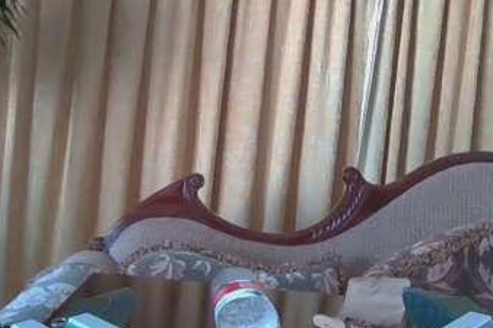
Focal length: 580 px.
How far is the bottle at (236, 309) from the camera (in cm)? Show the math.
Actual size ~ 6.7 cm
Edge pixels: (215, 309), (274, 309)
Apparent size = 274 - 215 = 59 px
Distance = focal length * actual size / apparent size = 580 * 6.7 / 59 = 65.9 cm
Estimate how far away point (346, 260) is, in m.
1.97
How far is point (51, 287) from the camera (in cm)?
148.9
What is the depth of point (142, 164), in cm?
260.3
